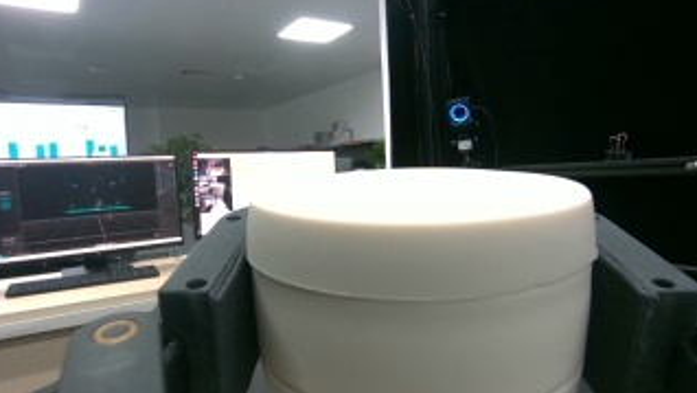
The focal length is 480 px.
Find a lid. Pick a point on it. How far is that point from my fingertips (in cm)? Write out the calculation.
Where the fingertips would meet: at (410, 234), depth ≈ 11.4 cm
Lid: at (419, 268), depth ≈ 6.1 cm
Forward = object depth − fingertip depth = 6.1 − 11.4 = -5.3 cm
Right of the fingertips ≈ -0.3 cm
Down from the fingertips ≈ 0.1 cm
Distance = √(forward² + right² + down²) = √((-5.3)² + (-0.3)² + 0.1²) = 5.3 cm
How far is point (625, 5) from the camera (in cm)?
100.8
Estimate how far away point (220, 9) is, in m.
3.622
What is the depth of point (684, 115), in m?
0.942
